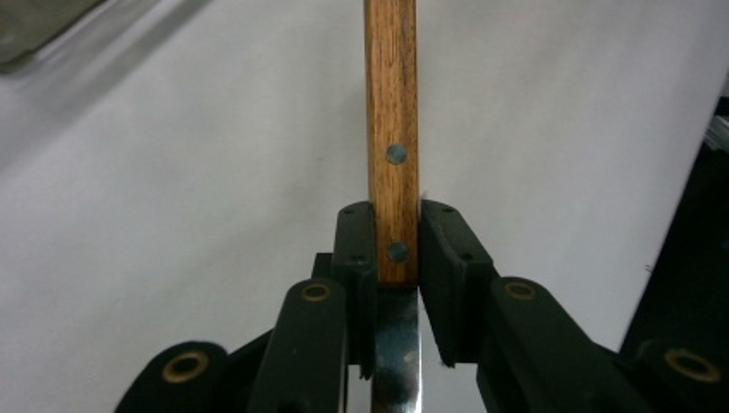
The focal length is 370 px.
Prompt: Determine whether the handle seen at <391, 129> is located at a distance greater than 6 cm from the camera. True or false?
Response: true

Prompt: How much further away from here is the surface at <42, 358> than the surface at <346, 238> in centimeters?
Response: 2.9

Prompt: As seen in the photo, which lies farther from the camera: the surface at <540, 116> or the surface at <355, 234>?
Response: surface at <540, 116>

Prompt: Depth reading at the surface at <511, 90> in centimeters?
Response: 16.8

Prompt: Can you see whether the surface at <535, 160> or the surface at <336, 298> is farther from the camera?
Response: surface at <535, 160>

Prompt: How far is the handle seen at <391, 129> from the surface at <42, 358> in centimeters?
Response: 12.3

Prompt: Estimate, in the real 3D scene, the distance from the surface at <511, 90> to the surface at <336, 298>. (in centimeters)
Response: 14.2

